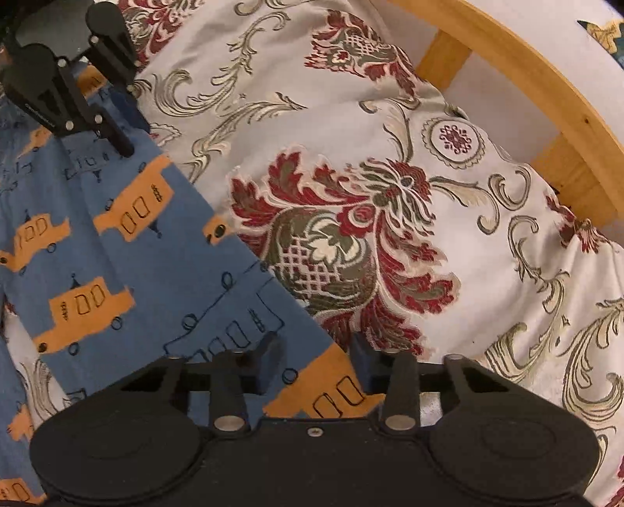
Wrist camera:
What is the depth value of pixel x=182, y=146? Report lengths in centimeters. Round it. 21 cm
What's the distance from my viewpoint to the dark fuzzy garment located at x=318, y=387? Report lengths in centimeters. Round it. no dark fuzzy garment visible
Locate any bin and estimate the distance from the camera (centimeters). not in this picture
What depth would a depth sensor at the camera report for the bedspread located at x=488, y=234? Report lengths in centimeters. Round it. 21 cm
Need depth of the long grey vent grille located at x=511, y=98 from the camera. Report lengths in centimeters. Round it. not in the image
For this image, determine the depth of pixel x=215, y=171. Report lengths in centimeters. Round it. 19 cm
